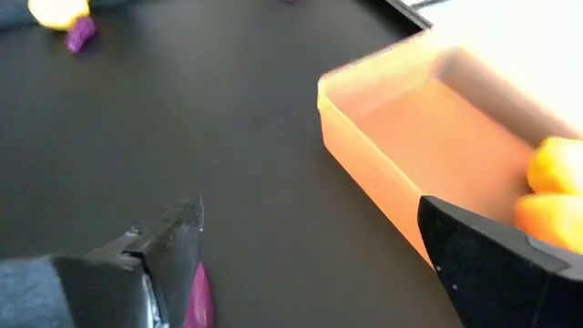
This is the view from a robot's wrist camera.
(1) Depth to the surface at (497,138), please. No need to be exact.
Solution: 29cm
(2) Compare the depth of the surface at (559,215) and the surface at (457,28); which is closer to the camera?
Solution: The surface at (559,215)
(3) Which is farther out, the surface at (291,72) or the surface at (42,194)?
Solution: The surface at (291,72)
